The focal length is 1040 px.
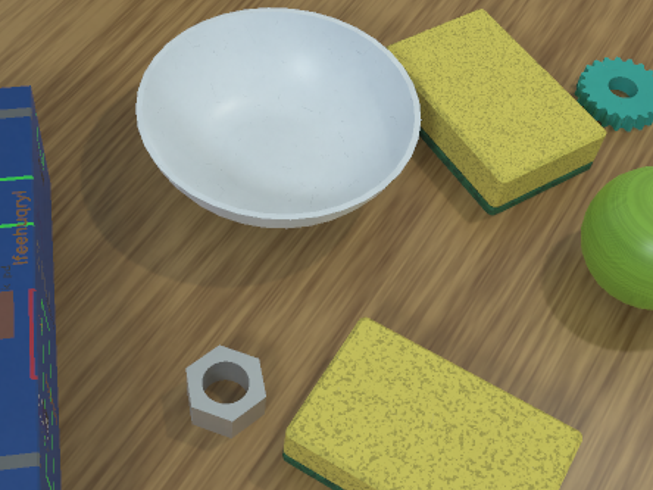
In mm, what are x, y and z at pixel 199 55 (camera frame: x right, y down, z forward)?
(-66, -99, 535)

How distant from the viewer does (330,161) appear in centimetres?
53.6

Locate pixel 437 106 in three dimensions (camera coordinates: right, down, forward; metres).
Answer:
(0.056, -0.070, 0.530)

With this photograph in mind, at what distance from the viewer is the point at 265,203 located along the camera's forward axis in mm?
516

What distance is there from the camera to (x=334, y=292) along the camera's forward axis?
49.4 centimetres

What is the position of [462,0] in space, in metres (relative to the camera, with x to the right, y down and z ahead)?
(0.080, -0.145, 0.621)

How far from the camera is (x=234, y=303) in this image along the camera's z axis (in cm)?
48.5

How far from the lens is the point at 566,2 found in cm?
62.8

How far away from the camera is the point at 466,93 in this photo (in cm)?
53.7

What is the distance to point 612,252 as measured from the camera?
471mm

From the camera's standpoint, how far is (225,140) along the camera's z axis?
0.537m

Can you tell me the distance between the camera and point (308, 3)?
23.97 inches
